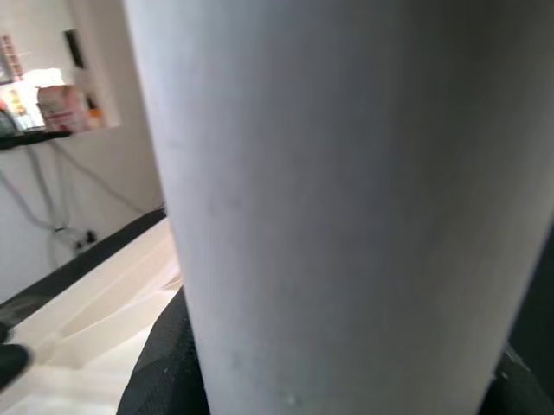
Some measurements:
Operator: For this image, determine the depth of point [320, 328]. Report lengths in mm. Tell me briefly.
Robot: Point [320, 328] is at a depth of 53 millimeters.
Operator: For this image, determine the depth of point [291, 216]. Report lengths in mm. Tell me briefly.
Robot: Point [291, 216] is at a depth of 48 millimeters.
Operator: For this image, determine the depth of point [357, 74]. Report lengths in mm. Tell me briefly.
Robot: Point [357, 74] is at a depth of 40 millimeters.
Operator: For this image, determine the depth of point [541, 56]. Report lengths in mm. Tell me briefly.
Robot: Point [541, 56] is at a depth of 40 millimeters.
Operator: For this image, determine the depth of point [394, 196]. Report lengths in mm. Tell me briefly.
Robot: Point [394, 196] is at a depth of 45 millimeters.
Operator: For this image, determine the depth of point [530, 173]. Report lengths in mm. Tell me briefly.
Robot: Point [530, 173] is at a depth of 48 millimeters.
Operator: Give the depth of point [510, 399] relative to the camera. Report lengths in mm. Answer in a sentence.
Robot: The distance from the camera to point [510, 399] comes out to 60 millimeters.
